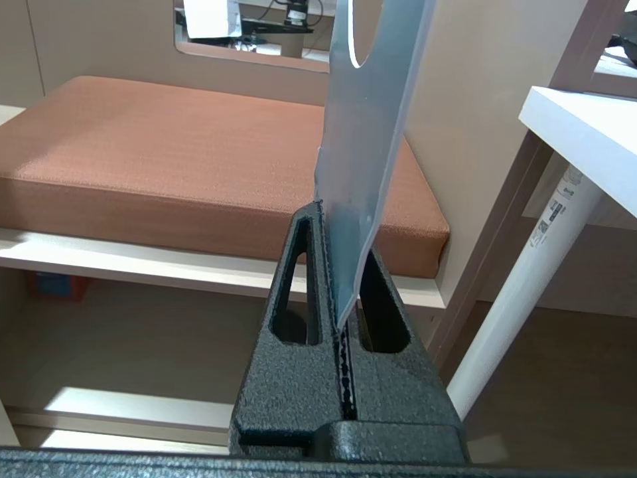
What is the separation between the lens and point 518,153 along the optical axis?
0.48 meters

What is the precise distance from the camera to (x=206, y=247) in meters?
0.59

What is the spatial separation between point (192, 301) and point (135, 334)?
5.63 inches

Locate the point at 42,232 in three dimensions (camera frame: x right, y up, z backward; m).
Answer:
(-0.387, 0.010, -0.568)

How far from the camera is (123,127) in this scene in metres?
0.68

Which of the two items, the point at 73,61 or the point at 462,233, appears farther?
the point at 73,61

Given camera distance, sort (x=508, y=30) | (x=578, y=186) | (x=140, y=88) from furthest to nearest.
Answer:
(x=140, y=88) → (x=508, y=30) → (x=578, y=186)

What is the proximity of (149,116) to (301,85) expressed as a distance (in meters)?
0.34

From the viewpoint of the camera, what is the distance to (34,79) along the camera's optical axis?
873mm

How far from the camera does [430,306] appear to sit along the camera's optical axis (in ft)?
2.00

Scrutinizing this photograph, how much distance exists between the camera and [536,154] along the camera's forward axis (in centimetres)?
47.8

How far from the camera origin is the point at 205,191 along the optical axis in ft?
1.85

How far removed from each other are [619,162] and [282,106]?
67.2 centimetres

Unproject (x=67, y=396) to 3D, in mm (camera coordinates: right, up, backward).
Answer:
(-464, -291, -749)

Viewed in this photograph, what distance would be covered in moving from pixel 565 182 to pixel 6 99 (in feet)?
3.51

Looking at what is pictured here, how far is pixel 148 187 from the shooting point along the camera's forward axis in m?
0.55

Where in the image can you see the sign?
(368, 133)

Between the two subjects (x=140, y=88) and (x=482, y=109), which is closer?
(x=482, y=109)
